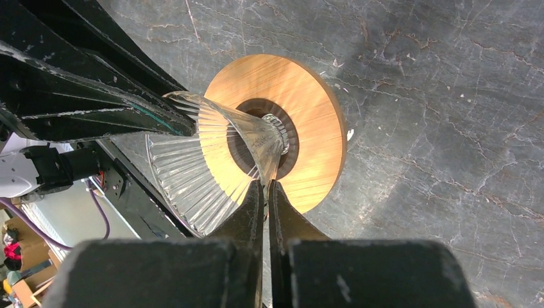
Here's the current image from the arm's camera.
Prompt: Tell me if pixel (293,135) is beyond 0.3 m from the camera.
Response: No.

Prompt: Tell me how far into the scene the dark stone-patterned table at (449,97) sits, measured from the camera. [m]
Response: 0.256 m.

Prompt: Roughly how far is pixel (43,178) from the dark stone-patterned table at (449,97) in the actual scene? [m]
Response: 0.618 m.

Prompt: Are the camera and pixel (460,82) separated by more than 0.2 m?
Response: Yes.

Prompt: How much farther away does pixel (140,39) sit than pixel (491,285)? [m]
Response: 0.171 m.

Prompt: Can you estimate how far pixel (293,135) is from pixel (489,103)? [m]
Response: 0.190 m.

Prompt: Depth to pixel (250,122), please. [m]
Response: 0.155 m.

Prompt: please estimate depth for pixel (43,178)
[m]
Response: 0.483 m.

